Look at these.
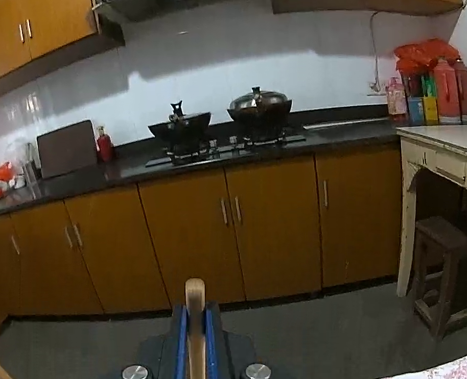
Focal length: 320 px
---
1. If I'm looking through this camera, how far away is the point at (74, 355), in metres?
The point at (74, 355) sits about 1.26 metres away.
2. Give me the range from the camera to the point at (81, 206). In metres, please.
Approximately 1.34 metres.
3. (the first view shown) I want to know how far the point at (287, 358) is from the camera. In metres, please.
It's about 1.13 metres away.
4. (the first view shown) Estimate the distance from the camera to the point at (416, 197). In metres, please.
Approximately 1.26 metres.
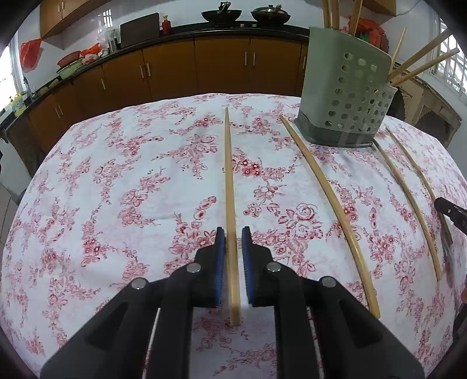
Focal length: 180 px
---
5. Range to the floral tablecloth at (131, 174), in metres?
I'd estimate 0.17 metres.
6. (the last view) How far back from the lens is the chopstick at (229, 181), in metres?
I'd say 0.17 metres.
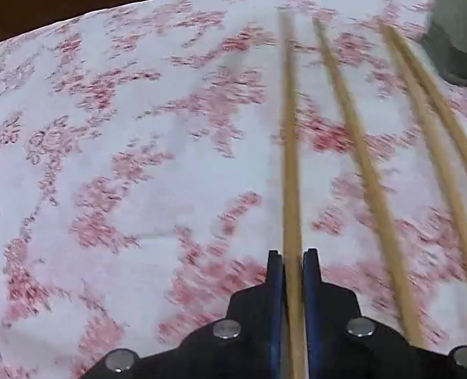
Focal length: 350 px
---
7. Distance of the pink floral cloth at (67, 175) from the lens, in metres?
I'd estimate 0.18 metres.
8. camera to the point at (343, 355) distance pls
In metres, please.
It's about 0.07 metres away.
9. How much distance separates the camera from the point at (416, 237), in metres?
Approximately 0.13 metres.
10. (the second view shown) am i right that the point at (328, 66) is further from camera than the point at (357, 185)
No.
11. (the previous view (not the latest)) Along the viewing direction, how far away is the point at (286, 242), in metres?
About 0.13 metres from the camera.
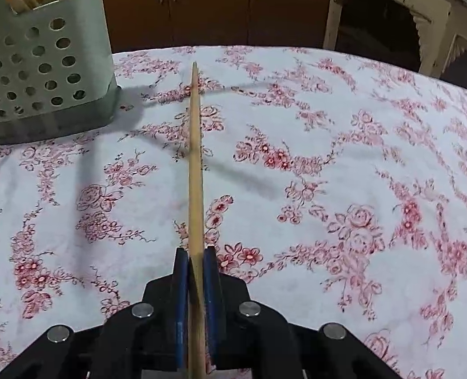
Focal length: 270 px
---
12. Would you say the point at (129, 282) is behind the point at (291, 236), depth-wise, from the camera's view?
No.
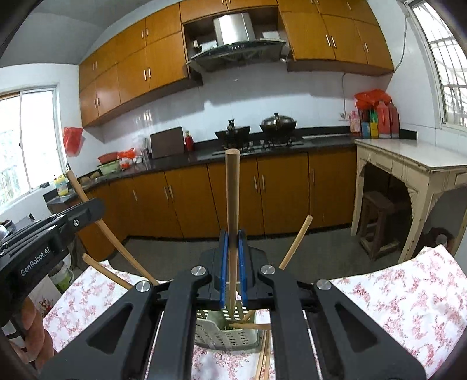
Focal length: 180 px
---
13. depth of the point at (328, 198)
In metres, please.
Around 1.31 metres.
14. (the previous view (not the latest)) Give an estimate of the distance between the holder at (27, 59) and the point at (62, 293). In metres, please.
Around 0.15 metres, point to point.
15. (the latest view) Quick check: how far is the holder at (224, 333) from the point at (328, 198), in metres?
It's about 1.36 metres.
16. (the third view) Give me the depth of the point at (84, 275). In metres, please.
About 0.14 metres from the camera.
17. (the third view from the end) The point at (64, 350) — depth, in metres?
0.12 metres, roughly.
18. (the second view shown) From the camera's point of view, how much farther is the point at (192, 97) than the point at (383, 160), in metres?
0.10 metres farther.
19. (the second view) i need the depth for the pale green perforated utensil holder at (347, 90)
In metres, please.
Close to 0.14 metres.
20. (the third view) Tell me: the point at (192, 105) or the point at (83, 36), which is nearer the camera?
The point at (192, 105) is nearer the lens.
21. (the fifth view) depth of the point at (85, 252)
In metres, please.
Roughly 1.18 metres from the viewpoint.
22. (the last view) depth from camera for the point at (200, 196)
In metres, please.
Close to 1.47 metres.
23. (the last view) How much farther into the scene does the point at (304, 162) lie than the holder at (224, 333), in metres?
It's 1.05 metres deeper.
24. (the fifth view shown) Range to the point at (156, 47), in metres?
I'd estimate 1.21 metres.
